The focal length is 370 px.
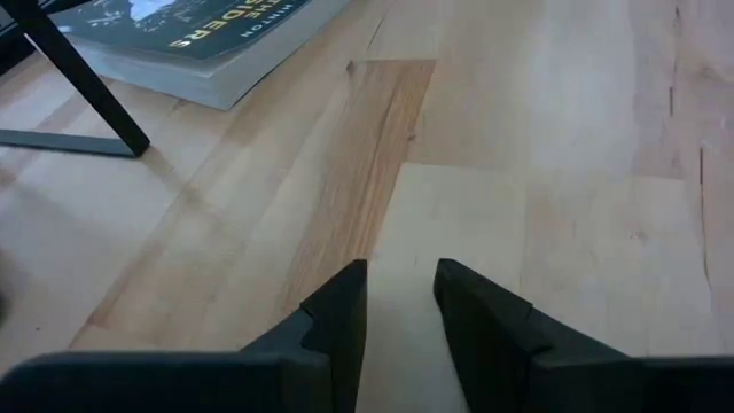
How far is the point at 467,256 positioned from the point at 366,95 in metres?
0.10

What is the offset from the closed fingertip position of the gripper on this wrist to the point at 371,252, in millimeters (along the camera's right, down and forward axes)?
(-10, -5, 14)

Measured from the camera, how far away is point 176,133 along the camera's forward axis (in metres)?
0.19

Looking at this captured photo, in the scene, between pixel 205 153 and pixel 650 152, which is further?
pixel 205 153

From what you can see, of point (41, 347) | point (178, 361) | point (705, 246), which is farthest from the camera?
point (41, 347)

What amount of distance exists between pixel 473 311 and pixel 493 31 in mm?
165

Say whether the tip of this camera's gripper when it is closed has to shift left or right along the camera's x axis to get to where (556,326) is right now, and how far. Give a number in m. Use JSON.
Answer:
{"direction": "right", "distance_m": 0.024}

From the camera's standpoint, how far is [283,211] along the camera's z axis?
0.467 feet

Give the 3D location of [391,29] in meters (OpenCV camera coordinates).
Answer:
(0.012, -0.104, 0.211)

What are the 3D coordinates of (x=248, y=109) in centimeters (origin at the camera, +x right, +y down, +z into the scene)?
(-6.2, -5.1, 18.9)

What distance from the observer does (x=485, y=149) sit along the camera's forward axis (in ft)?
0.47

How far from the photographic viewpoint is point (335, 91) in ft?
0.61

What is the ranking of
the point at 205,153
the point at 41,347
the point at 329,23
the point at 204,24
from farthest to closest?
the point at 329,23
the point at 204,24
the point at 205,153
the point at 41,347

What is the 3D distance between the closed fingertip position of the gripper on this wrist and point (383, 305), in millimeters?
11

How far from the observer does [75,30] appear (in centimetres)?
22.2

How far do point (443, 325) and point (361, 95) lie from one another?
0.12 meters

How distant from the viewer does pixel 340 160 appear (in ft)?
0.50

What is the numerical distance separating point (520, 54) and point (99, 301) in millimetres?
204

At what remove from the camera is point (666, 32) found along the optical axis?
0.16 meters

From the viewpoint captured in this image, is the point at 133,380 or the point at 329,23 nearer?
the point at 133,380

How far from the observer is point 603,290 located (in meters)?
0.10

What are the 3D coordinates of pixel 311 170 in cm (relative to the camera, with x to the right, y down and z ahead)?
(-2.4, -1.6, 15.3)

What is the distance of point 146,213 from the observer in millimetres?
156

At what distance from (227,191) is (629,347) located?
5.75 inches

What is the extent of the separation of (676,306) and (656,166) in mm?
51

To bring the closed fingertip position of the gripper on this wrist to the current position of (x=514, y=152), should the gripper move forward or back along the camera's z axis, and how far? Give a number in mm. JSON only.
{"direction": "forward", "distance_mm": 29}

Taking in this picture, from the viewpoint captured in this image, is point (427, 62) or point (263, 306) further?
point (427, 62)
